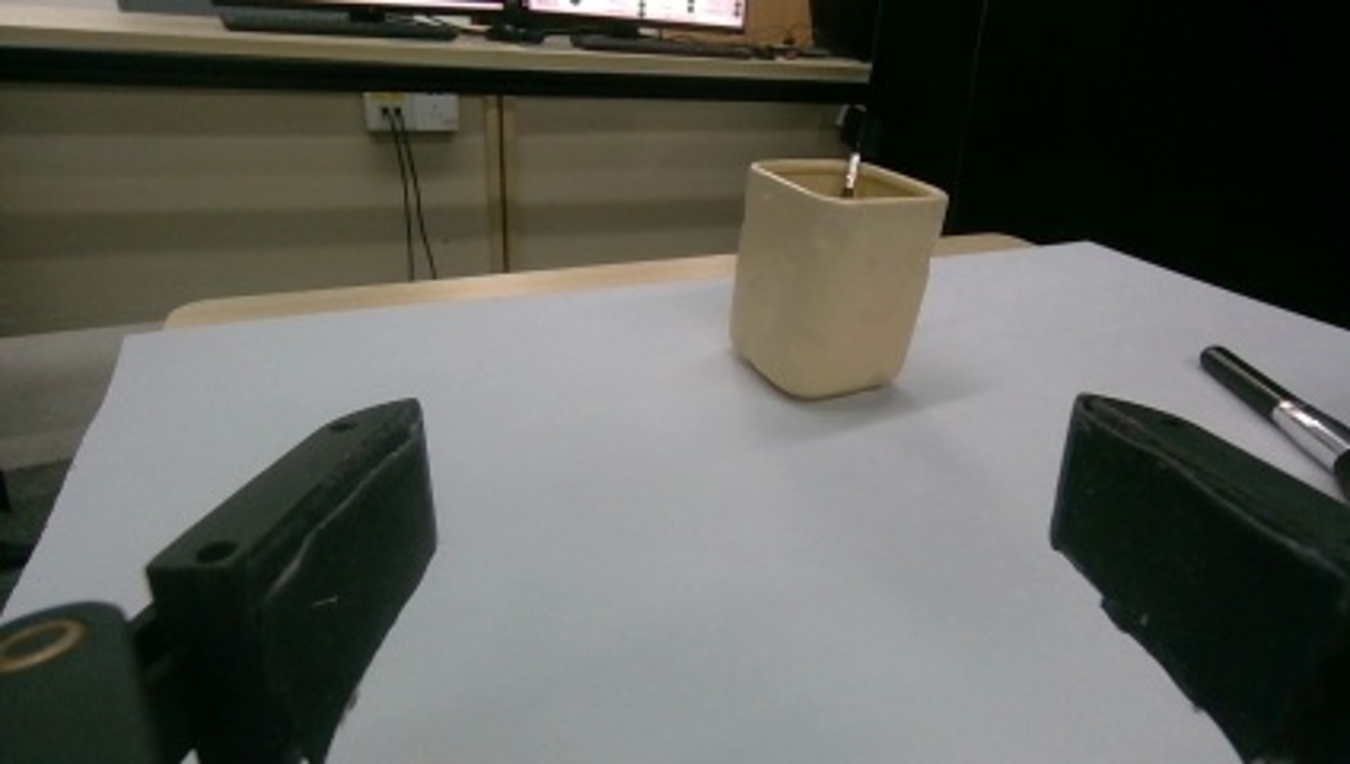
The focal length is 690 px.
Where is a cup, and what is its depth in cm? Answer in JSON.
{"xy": [835, 249], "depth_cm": 31.9}
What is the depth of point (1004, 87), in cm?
135.5
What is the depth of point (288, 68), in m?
0.93
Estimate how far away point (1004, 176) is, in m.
1.39
